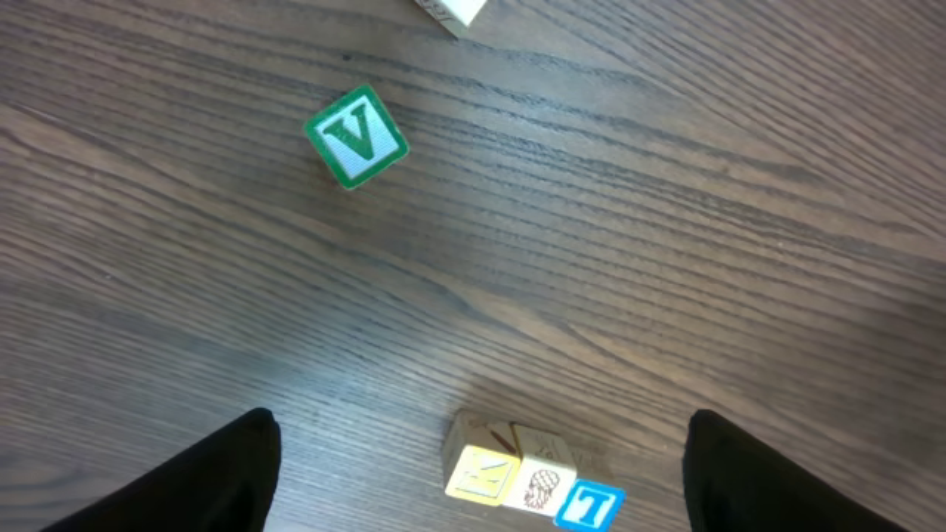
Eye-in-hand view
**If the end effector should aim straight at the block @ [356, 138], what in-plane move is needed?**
0.044 m left, 0.036 m up

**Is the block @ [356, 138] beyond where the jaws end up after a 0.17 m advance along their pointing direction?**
no

